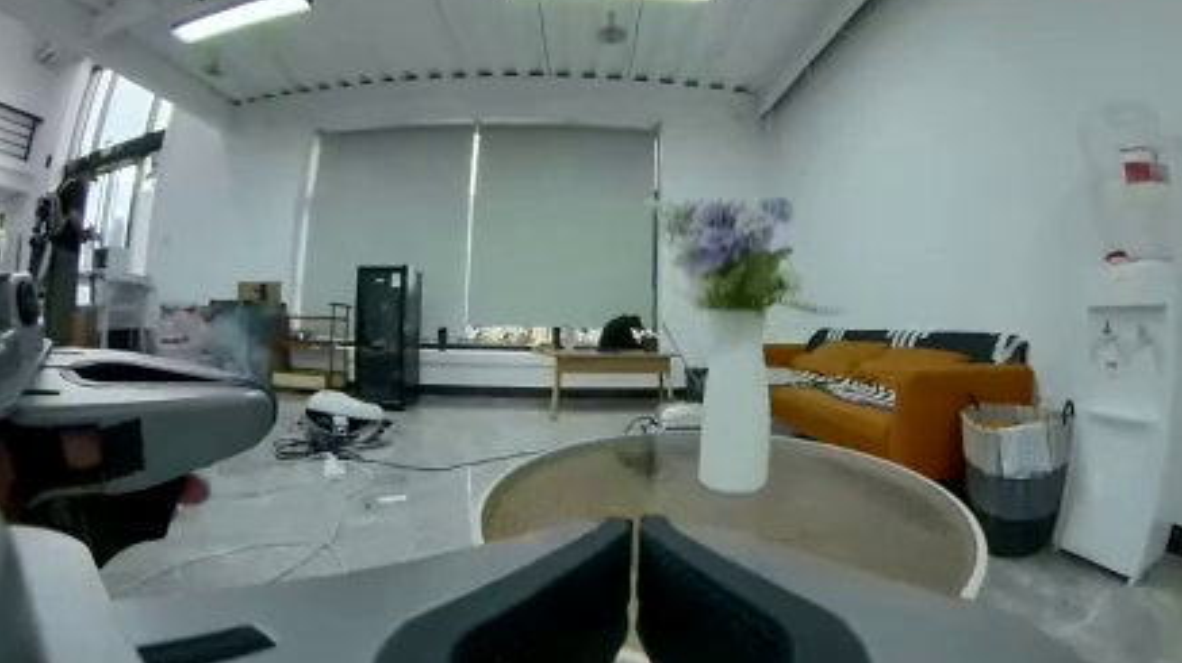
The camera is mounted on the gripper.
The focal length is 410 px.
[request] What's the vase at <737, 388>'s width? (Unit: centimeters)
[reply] 8.3 cm
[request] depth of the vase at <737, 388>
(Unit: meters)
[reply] 0.502 m
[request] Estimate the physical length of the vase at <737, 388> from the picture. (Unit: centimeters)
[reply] 22.7 cm
